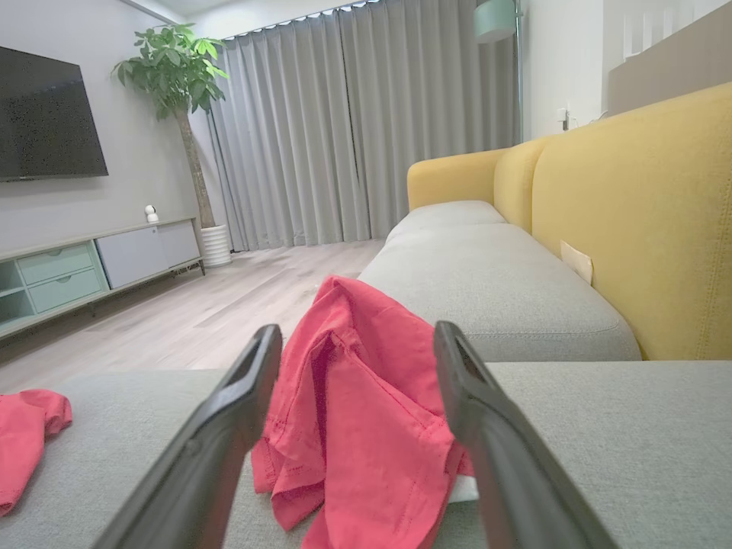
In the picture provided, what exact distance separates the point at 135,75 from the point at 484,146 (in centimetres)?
304.2

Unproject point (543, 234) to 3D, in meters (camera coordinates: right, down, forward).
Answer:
(0.617, -0.137, 1.341)

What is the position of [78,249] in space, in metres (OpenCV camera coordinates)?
(-1.658, -0.146, 2.097)

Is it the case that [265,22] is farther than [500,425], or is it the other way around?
[265,22]

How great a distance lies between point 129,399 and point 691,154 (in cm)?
81.1

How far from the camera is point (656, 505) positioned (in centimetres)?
22.7

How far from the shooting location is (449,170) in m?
2.838

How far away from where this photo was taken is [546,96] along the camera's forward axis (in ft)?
8.258

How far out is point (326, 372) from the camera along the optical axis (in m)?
0.252

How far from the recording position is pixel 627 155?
2.331 ft

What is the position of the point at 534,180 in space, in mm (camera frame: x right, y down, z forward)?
(647, -359, 1491)

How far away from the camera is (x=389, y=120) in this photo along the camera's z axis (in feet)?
12.145

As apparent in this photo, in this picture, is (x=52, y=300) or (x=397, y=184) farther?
(x=397, y=184)

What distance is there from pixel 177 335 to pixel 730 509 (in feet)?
6.403

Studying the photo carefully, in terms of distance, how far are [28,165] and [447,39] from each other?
3310 mm

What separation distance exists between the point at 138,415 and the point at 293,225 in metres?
3.841

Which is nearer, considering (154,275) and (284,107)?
(154,275)

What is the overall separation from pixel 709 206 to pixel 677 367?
0.751 feet

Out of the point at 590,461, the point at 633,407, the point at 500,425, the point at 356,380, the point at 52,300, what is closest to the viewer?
the point at 500,425

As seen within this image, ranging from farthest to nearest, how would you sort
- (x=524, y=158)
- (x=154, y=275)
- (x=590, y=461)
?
(x=154, y=275), (x=524, y=158), (x=590, y=461)

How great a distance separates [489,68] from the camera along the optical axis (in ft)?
11.315

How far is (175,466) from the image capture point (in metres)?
0.061

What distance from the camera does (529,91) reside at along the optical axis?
3030 mm
